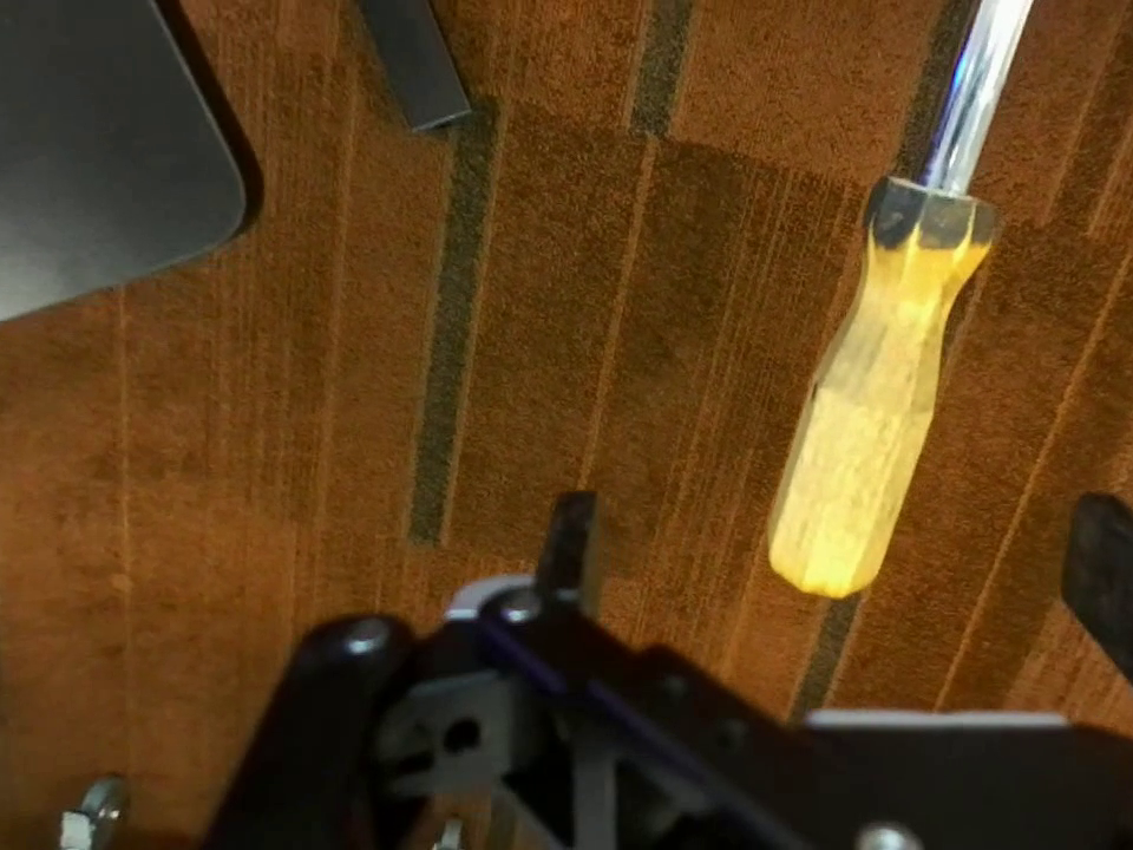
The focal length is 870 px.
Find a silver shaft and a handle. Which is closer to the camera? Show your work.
Silver shaft: pixel (988, 51), depth ≈ 20.1 cm
Handle: pixel (868, 411), depth ≈ 24.0 cm
Comparison: 20.1 < 24.0
Closer: silver shaft
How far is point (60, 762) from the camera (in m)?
1.36
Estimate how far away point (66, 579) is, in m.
1.23
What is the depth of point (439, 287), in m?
1.08
